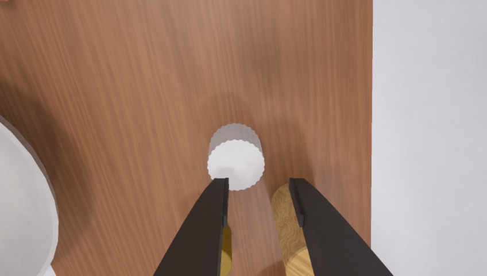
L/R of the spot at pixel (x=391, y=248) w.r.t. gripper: right
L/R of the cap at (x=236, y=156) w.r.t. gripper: left
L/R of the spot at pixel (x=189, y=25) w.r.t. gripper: left
